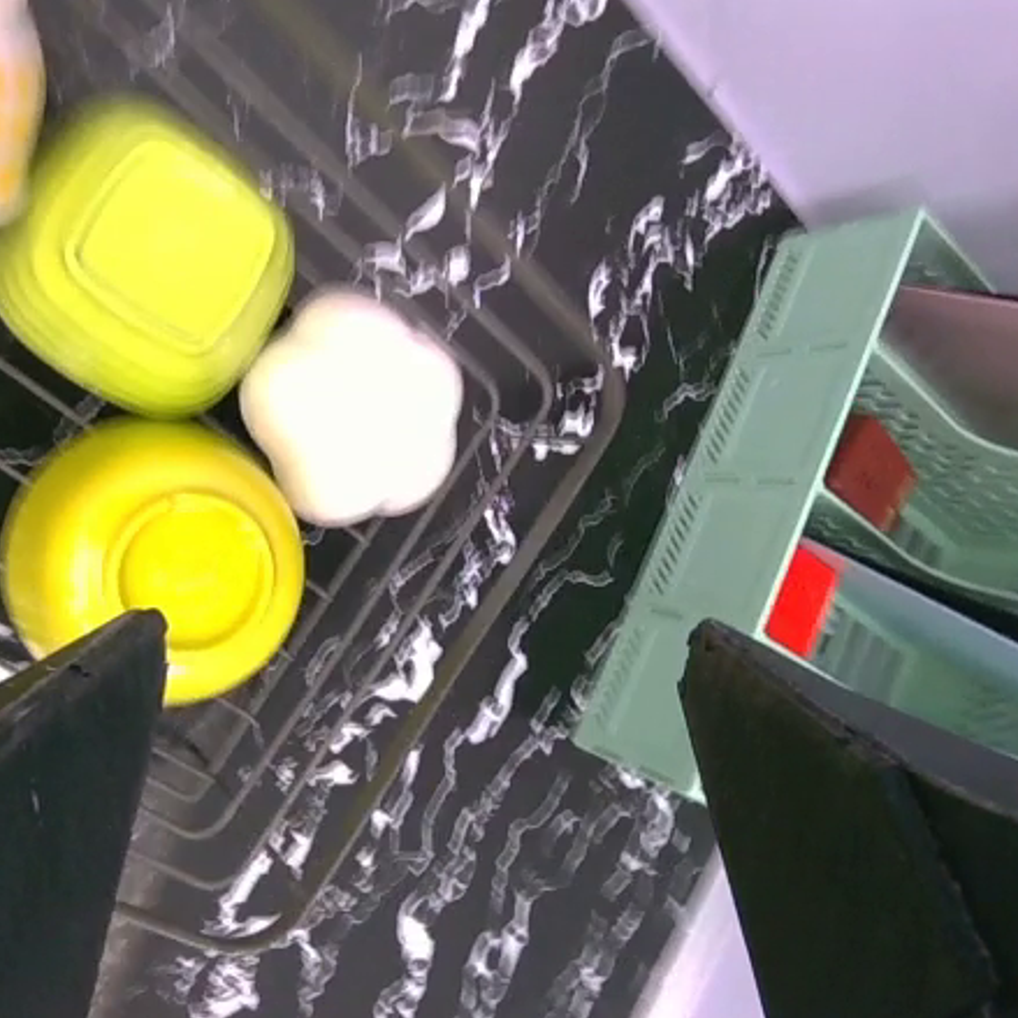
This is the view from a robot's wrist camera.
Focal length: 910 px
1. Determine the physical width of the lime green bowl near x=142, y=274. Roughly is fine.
93 millimeters.
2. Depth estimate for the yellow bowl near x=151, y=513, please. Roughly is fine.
311 millimeters.
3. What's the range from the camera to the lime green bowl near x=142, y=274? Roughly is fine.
305 millimeters.
